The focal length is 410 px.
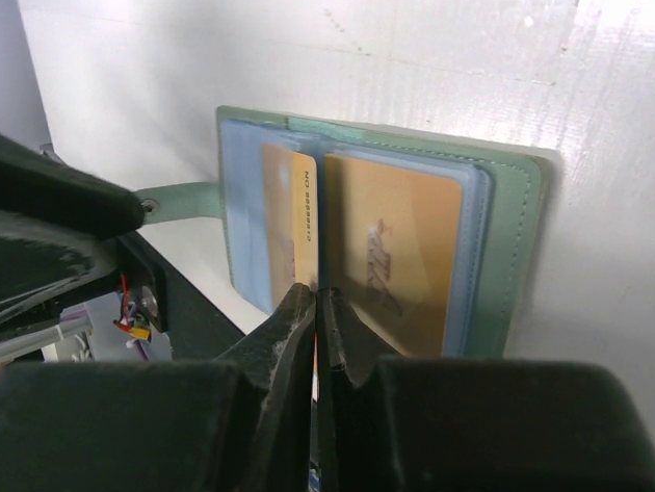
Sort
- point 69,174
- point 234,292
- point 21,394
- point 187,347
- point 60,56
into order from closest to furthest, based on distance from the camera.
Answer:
point 21,394 < point 69,174 < point 234,292 < point 187,347 < point 60,56

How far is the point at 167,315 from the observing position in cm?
36.1

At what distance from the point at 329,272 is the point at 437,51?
88mm

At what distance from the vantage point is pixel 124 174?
338mm

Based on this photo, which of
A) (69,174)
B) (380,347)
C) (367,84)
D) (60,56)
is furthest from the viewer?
(60,56)

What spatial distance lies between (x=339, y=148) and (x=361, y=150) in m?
0.01

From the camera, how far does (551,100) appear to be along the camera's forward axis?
0.314ft

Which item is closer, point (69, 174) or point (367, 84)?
point (367, 84)

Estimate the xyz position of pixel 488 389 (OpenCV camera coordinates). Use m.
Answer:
(0.013, 0.011, 0.032)

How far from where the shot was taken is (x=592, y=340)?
0.343ft

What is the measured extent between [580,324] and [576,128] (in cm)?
4.9

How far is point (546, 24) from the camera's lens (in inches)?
3.63

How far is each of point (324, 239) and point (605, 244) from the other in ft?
0.31

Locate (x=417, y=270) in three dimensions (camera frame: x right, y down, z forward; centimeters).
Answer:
(2.9, 0.8, 13.2)

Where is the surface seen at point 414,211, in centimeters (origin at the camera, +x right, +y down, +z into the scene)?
(2.7, -1.0, 12.5)

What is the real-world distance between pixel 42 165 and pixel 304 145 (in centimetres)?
10.0

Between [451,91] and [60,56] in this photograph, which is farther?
[60,56]

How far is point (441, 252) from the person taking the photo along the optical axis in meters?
0.12

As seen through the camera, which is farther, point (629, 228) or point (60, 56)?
point (60, 56)

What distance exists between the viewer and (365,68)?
0.433 feet

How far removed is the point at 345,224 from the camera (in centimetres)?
15.0

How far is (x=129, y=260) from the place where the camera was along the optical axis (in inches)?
14.77

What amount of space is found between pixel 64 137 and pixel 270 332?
48.5 centimetres
